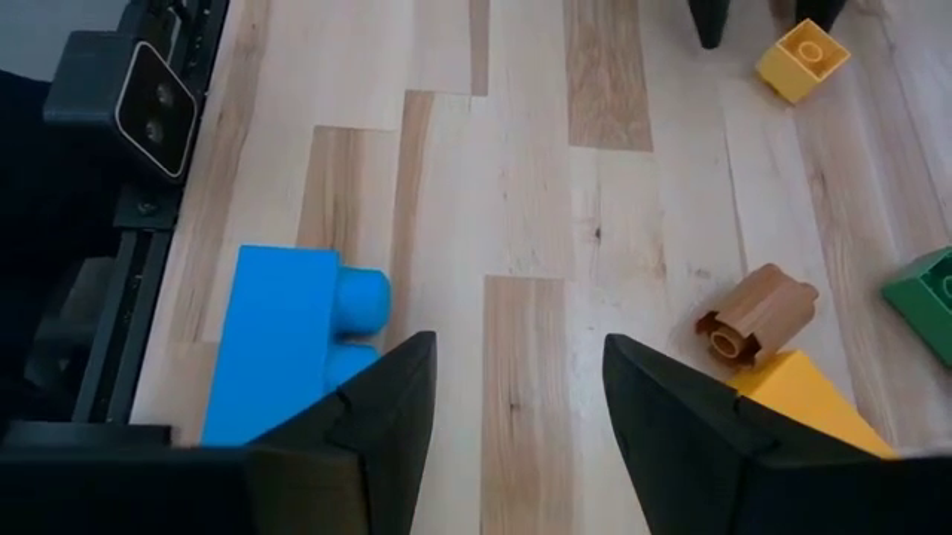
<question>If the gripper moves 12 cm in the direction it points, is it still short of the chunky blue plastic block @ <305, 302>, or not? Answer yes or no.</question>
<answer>No.</answer>
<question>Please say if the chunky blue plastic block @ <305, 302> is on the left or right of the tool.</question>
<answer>The chunky blue plastic block @ <305, 302>? left.</answer>
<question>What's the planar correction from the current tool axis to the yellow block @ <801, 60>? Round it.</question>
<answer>The alignment correction needed for the yellow block @ <801, 60> in the gripper's frame is 17 cm to the right and 7 cm up.</answer>
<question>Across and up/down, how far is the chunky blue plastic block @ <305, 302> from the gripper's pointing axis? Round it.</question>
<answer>It's 8 cm to the left and 2 cm down.</answer>
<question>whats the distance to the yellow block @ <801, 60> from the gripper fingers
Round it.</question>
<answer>I estimate 27 cm.</answer>
